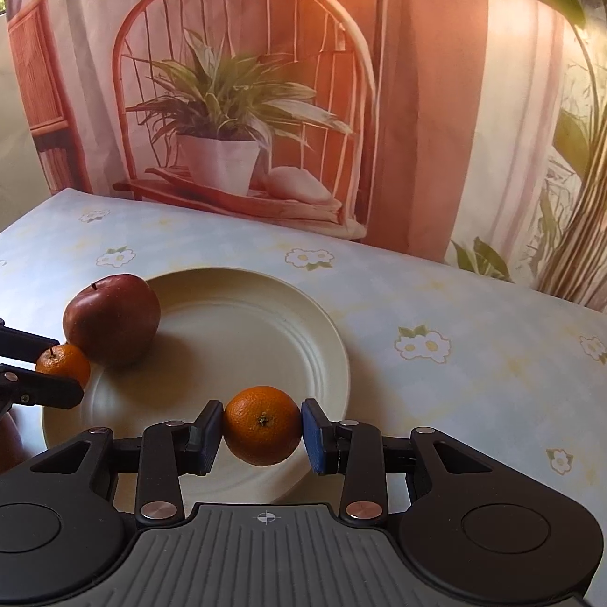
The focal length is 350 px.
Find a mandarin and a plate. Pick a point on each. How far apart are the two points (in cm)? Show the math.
Mandarin: at (261, 418), depth ≈ 12.8 cm
Plate: at (232, 331), depth ≈ 25.1 cm
Gap across the image ≈ 3.7 cm
Depth gap = 25.1 - 12.8 = 12.3 cm
Distance = √(gap across the image² + depth gap²) = √(3.7² + 12.3²) = 12.8 cm
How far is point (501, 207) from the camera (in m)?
0.319
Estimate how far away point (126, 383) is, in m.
0.225
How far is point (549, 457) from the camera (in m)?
0.163
